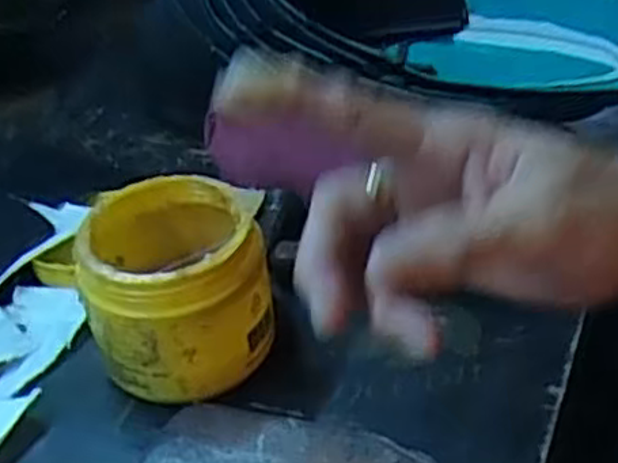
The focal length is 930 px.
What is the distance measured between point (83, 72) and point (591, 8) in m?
0.411

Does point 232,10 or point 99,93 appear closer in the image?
point 232,10

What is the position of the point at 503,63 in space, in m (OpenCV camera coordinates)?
(0.138, -0.119, 0.666)

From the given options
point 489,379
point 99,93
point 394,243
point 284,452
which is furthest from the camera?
point 99,93

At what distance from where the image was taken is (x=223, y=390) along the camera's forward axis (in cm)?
46.6

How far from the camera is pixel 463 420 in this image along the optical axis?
45.5cm

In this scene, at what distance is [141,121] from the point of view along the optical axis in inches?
27.95

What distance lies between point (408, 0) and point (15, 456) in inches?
16.38

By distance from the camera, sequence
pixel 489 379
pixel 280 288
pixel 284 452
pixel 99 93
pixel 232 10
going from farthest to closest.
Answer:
1. pixel 99 93
2. pixel 232 10
3. pixel 280 288
4. pixel 489 379
5. pixel 284 452

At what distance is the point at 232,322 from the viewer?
1.477 ft

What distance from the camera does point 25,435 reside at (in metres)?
0.462

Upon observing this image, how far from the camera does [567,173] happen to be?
1.008 feet

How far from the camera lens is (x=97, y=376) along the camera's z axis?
1.616 ft

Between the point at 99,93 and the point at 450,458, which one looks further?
the point at 99,93

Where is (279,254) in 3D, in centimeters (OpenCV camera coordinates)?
(-1.7, 1.3, 53.1)

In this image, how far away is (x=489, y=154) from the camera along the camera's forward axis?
1.008 ft

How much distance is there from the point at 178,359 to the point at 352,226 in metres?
0.160

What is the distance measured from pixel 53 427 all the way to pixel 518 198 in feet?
0.921

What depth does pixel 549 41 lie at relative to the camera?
2.147ft

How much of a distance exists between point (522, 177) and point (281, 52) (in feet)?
1.080

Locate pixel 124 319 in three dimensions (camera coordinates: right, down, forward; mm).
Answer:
(-88, 42, 437)

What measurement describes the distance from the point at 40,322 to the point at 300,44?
0.239 m

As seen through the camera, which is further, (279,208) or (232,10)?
(232,10)
